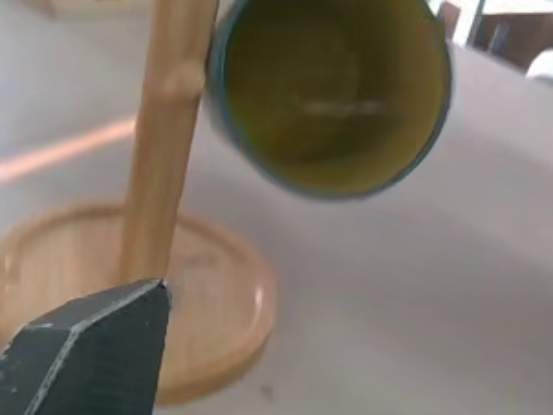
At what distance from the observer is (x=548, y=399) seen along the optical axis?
0.339 meters

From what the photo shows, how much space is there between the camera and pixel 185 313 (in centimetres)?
32.1

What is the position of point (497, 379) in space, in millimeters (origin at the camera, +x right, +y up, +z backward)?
(109, -85, -344)

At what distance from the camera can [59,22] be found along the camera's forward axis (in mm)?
593

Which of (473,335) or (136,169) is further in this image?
(473,335)

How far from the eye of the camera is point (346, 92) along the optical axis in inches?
12.92

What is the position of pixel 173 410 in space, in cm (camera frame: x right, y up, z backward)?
(-4.0, -8.0, -28.5)

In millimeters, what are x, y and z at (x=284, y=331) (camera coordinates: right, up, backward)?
(4, -59, -341)

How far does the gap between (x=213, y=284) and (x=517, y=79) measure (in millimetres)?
593

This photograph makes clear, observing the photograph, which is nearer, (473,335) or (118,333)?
(118,333)

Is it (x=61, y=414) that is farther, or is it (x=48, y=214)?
(x=48, y=214)

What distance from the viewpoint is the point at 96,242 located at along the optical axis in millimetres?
345

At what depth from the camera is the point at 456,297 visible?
396 millimetres

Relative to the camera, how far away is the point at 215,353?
0.304 meters

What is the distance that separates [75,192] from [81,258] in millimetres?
74

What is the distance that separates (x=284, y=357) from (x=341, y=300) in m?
0.058

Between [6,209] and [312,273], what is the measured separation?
0.511 feet

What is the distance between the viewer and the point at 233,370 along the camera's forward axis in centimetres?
30.2

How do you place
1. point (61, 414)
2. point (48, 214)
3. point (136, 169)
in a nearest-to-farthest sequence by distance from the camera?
point (61, 414)
point (136, 169)
point (48, 214)

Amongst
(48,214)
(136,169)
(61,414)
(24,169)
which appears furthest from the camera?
(24,169)

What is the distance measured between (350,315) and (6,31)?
35.0 cm

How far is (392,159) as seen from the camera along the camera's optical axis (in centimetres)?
29.5
